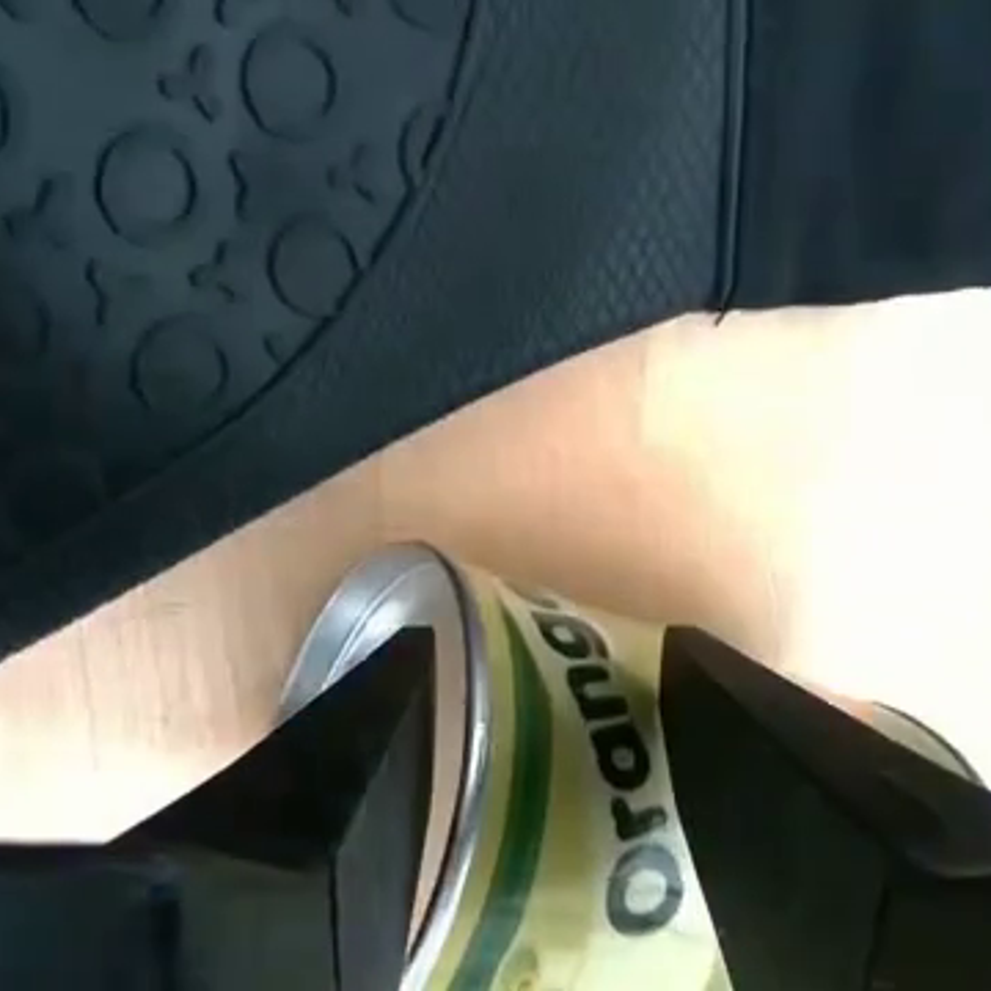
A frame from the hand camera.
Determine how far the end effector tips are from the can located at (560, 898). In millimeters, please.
27 millimeters.
